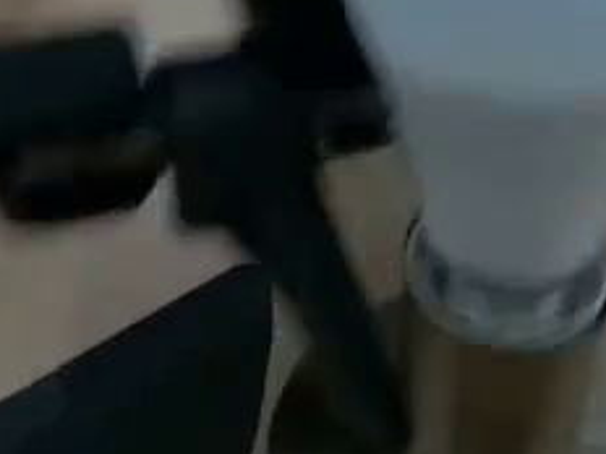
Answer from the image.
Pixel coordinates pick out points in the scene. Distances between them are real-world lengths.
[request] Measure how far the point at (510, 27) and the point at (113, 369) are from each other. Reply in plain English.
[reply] Close to 2.4 in.
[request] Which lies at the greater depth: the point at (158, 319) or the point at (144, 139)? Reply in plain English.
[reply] The point at (144, 139), by depth.
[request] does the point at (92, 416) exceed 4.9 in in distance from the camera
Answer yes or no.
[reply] no
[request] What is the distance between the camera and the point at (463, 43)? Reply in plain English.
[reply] Its depth is about 4.2 in.
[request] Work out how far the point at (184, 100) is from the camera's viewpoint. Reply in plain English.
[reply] It's 7.1 in away.
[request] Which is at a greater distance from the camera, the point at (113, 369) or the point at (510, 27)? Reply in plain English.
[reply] That's the point at (510, 27).
